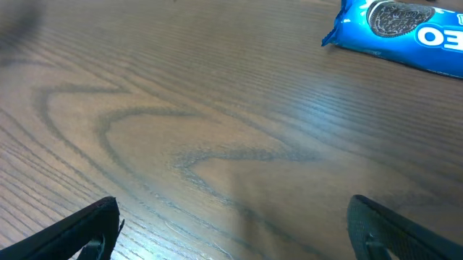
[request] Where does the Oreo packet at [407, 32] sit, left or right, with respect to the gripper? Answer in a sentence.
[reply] To reach the Oreo packet at [407, 32], the hand has to go right.
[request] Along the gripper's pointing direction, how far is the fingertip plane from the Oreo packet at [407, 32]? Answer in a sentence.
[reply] Depth-wise, along the approach, the Oreo packet at [407, 32] lies in front of the fingers by 129mm.
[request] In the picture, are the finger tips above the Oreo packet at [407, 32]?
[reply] No.
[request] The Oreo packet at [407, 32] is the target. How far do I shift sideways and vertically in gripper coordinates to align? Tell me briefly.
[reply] Move 141mm to the right and 64mm up.
